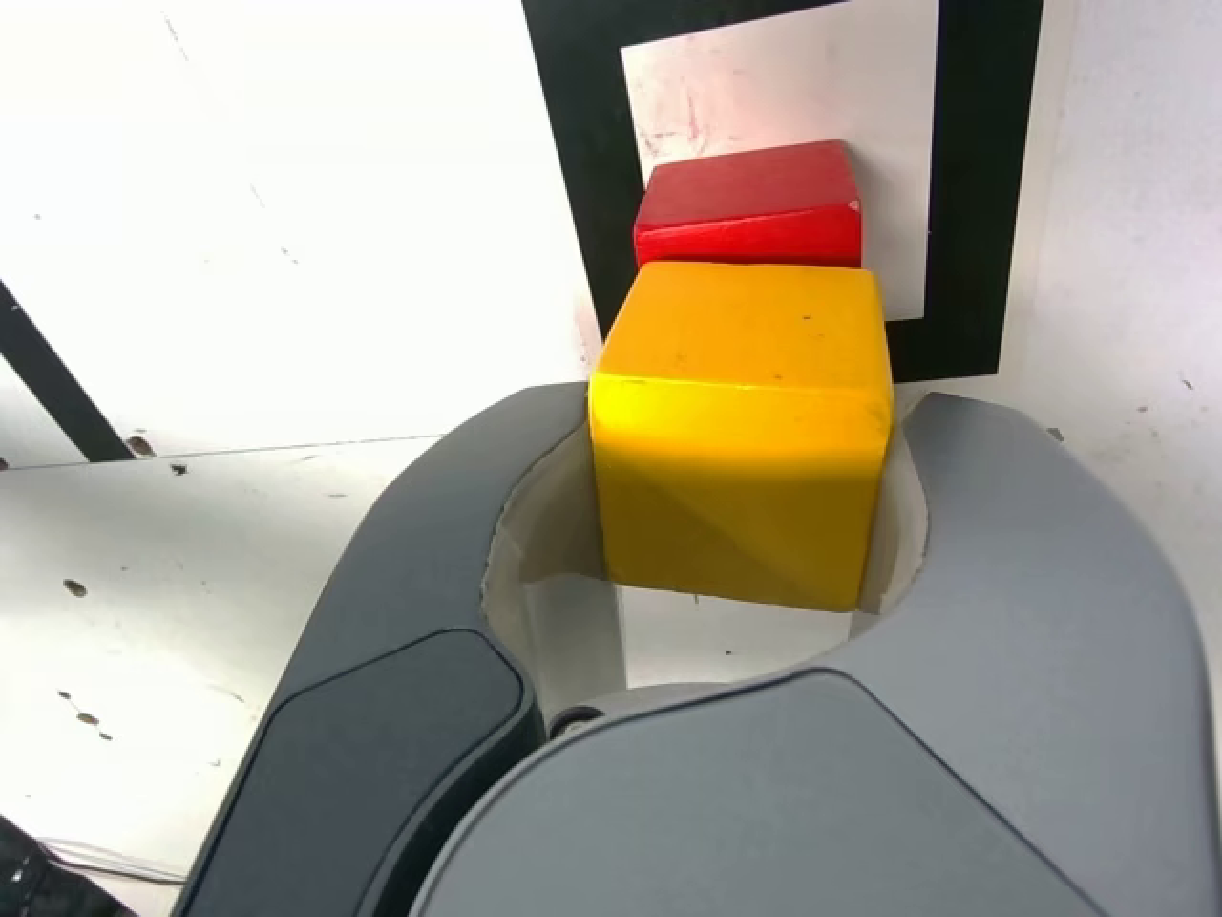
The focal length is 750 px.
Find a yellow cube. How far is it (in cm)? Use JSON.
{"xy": [739, 386], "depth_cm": 9.7}
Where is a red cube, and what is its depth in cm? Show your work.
Location: (783, 205)
Edge pixels: (642, 204), (860, 204)
Span in the image = 860 - 642 = 218 px
Physical span ≈ 4.0 cm
Depth = focal length * physical span / span in the image = 750 * 4.0 / 218 = 13.8 cm
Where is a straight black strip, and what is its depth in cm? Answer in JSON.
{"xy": [27, 352], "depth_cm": 22.8}
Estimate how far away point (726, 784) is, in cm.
5.5
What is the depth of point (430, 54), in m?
0.16
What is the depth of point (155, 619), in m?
0.31
